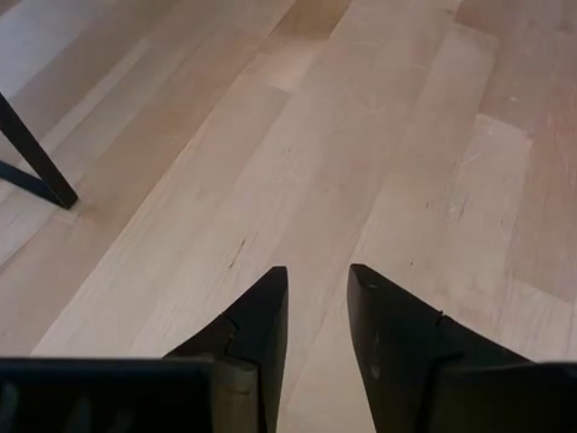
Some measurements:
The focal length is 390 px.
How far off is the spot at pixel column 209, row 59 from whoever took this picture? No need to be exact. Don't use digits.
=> thirty-three centimetres
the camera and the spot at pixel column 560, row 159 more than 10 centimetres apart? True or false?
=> true
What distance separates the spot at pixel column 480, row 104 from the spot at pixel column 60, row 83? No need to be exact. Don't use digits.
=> thirty-five centimetres
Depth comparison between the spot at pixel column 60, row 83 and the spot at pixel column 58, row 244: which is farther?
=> the spot at pixel column 60, row 83
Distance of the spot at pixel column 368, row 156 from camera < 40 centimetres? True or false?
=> true
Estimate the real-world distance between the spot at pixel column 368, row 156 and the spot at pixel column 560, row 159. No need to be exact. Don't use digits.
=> sixteen centimetres
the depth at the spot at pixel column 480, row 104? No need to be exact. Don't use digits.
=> thirty-four centimetres
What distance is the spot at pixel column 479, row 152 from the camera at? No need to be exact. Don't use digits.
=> thirty-one centimetres
